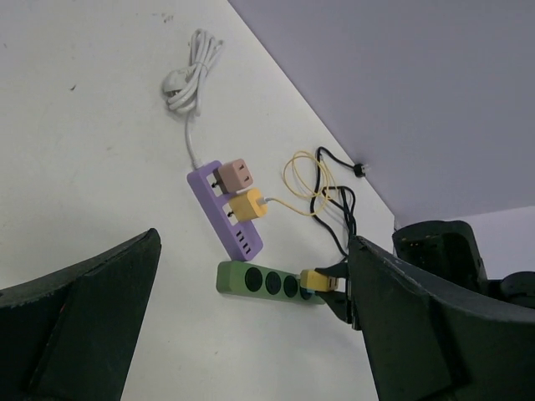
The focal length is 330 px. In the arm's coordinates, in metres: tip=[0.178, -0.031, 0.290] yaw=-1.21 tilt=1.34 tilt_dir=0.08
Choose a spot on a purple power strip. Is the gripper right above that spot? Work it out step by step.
Purple power strip: pixel (240, 240)
Where the gripper would land: (48, 277)
Error right in the image: about 0.238 m
Error up in the image: about 0.075 m
Image right, in the arm's axes = (cos(yaw), sin(yaw)) = (cos(-1.21), sin(-1.21)) = (0.353, -0.936)
Image up, in the arm's axes = (-sin(yaw), cos(yaw)) = (0.936, 0.353)
Move = error right * image right + error up * image up = 0.238 * (0.353, -0.936) + 0.075 * (0.936, 0.353) = (0.154, -0.196) m
Target = tip + move = (0.178, -0.031) + (0.154, -0.196) = (0.332, -0.227) m
Length of the move = sqrt(0.154^2 + (-0.196)^2) = 0.249 m
Lined up (within 0.02 m)? 0.249 >= 0.02, so no
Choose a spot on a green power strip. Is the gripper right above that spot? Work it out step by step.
Green power strip: pixel (242, 279)
Where the gripper would land: (48, 277)
Error right in the image: about 0.242 m
Error up in the image: about 0.016 m
Image right, in the arm's axes = (cos(yaw), sin(yaw)) = (cos(-1.21), sin(-1.21)) = (0.353, -0.936)
Image up, in the arm's axes = (-sin(yaw), cos(yaw)) = (0.936, 0.353)
Move = error right * image right + error up * image up = 0.242 * (0.353, -0.936) + 0.016 * (0.936, 0.353) = (0.100, -0.221) m
Target = tip + move = (0.178, -0.031) + (0.100, -0.221) = (0.278, -0.252) m
Length of the move = sqrt(0.100^2 + (-0.221)^2) = 0.243 m
Lined up (within 0.02 m)? 0.243 >= 0.02, so no
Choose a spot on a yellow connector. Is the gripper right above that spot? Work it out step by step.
Yellow connector: pixel (247, 206)
Where the gripper would land: (48, 277)
Error right in the image: about 0.214 m
Error up in the image: about 0.115 m
Image right, in the arm's axes = (cos(yaw), sin(yaw)) = (cos(-1.21), sin(-1.21)) = (0.353, -0.936)
Image up, in the arm's axes = (-sin(yaw), cos(yaw)) = (0.936, 0.353)
Move = error right * image right + error up * image up = 0.214 * (0.353, -0.936) + 0.115 * (0.936, 0.353) = (0.183, -0.160) m
Target = tip + move = (0.178, -0.031) + (0.183, -0.160) = (0.361, -0.191) m
Length of the move = sqrt(0.183^2 + (-0.160)^2) = 0.243 m
Lined up (within 0.02 m)? 0.243 >= 0.02, so no
